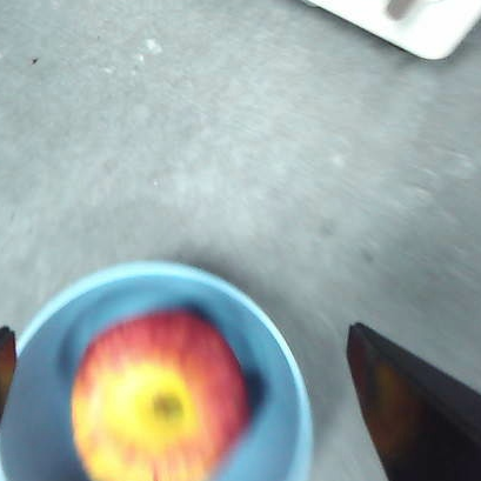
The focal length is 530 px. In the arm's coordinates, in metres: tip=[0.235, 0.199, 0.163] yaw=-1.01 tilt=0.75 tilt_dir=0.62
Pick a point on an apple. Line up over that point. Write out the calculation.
Apple: at (158, 409)
Where the gripper would land: (194, 372)
Error right in the image ≈ -0.014 m
Error up in the image ≈ -0.013 m
Image right, in the arm's axes = (cos(yaw), sin(yaw)) = (cos(-1.01), sin(-1.01)) = (0.532, -0.847)
Image up, in the arm's axes = (-sin(yaw), cos(yaw)) = (0.847, 0.532)
Move = error right * image right + error up * image up = -0.014 * (0.532, -0.847) + (-0.013) * (0.847, 0.532) = (-0.018, 0.005) m
New position = tip + move = (0.235, 0.199) + (-0.018, 0.005) = (0.217, 0.204) m
Distance to move = sqrt((-0.018)^2 + 0.005^2) = 0.019 m
Lined up to begin with (within 0.02 m)? 0.019 < 0.02, so yes
